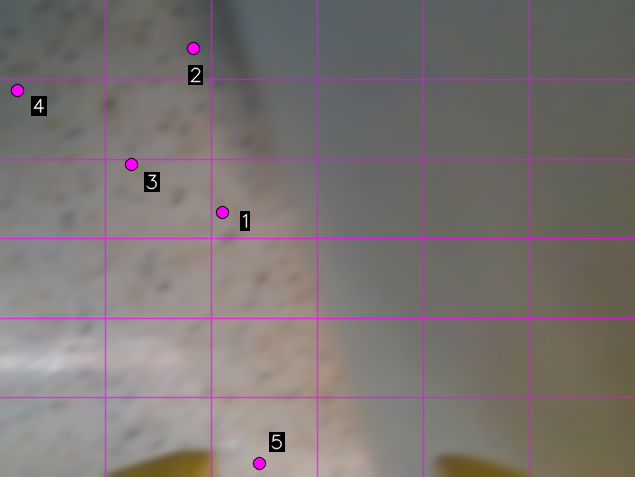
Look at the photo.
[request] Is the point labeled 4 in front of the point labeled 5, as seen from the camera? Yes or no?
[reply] Yes.
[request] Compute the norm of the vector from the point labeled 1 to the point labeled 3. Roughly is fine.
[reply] Around 25 mm.
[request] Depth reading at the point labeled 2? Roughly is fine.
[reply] Around 149 mm.
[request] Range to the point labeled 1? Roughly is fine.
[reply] Around 165 mm.
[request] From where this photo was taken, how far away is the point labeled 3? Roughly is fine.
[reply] Around 149 mm.
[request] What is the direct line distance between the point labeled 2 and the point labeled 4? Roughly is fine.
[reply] Around 37 mm.
